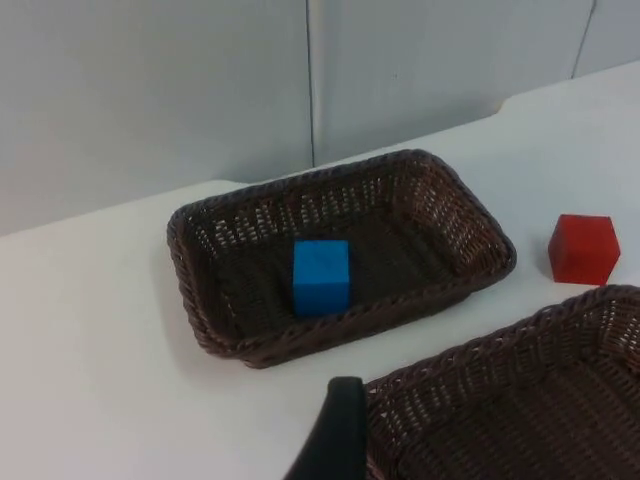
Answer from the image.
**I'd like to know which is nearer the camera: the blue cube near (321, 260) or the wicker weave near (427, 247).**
The blue cube.

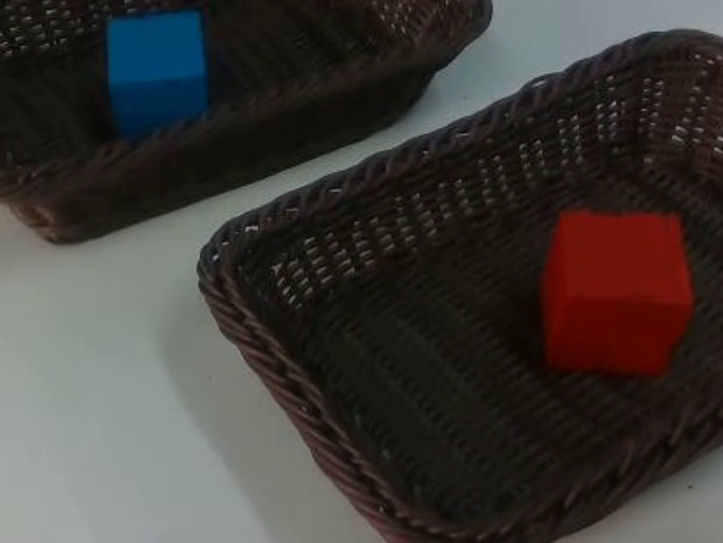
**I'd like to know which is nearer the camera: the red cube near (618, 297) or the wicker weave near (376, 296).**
The red cube.

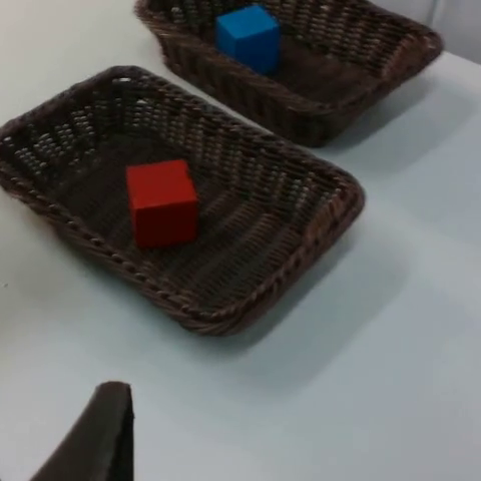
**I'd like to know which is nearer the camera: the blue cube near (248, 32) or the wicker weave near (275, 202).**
The wicker weave.

